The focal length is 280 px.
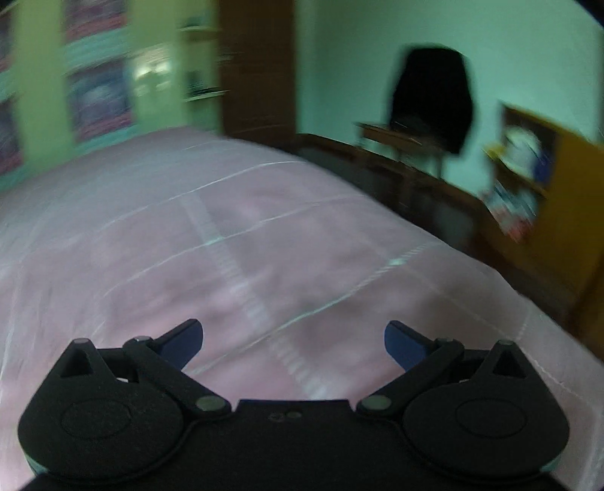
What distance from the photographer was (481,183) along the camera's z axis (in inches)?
56.68

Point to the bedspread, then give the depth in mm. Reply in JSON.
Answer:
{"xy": [227, 246], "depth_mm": 279}

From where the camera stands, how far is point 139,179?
464 mm

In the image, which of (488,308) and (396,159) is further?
(396,159)

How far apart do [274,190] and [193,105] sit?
1668 mm

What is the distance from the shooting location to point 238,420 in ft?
0.17

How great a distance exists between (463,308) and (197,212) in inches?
12.32

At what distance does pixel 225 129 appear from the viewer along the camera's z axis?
79.33 inches

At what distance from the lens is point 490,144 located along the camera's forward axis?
51.10 inches

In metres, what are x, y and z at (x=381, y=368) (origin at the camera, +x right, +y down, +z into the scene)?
(0.058, 0.074, 0.169)

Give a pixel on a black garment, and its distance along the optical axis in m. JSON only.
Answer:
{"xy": [430, 98], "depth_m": 1.239}

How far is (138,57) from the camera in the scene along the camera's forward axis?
1.09 metres

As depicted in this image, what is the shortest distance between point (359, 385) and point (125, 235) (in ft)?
1.00

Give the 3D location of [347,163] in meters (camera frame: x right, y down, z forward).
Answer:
(0.400, -0.671, 1.957)

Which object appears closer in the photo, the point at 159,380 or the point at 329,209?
the point at 159,380

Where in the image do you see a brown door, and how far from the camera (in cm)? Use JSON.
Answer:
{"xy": [257, 68], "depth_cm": 188.5}

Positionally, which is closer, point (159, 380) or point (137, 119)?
point (159, 380)

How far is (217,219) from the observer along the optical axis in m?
0.32

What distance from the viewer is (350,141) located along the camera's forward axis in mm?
2092

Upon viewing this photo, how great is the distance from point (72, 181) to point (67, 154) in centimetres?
96.9
